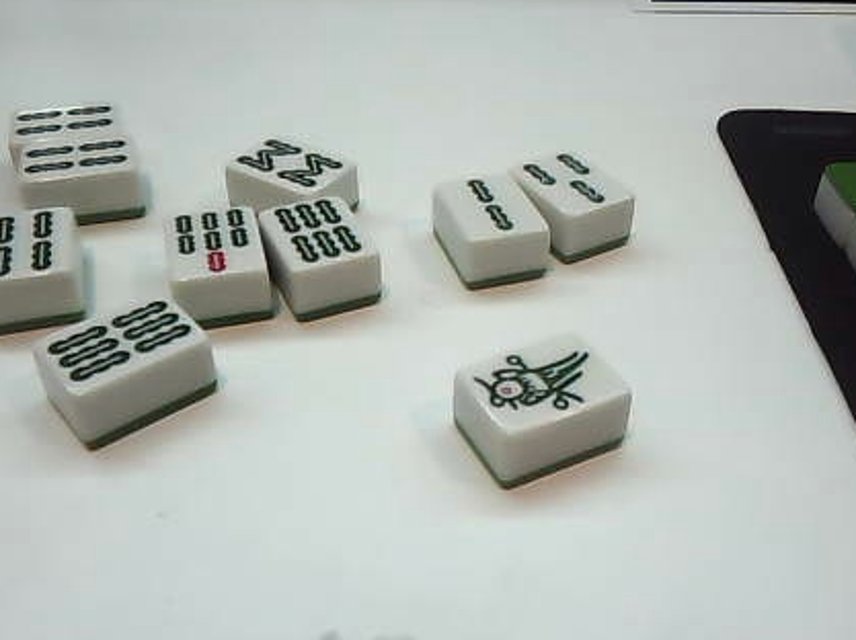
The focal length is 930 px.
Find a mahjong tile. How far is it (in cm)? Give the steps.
Position in the image: (118, 374)
Endpoints: (51, 402), (201, 330)
Size in pixels = sqrt((201 - 51)^2 + (402 - 330)^2) = 166 px
Actual size ≈ 4.7 cm
Distance = focal length * actual size / size in pixels = 930 * 4.7 / 166 = 26.3 cm
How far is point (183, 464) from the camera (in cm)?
27.3
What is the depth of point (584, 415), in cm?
26.3
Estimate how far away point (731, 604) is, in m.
0.238
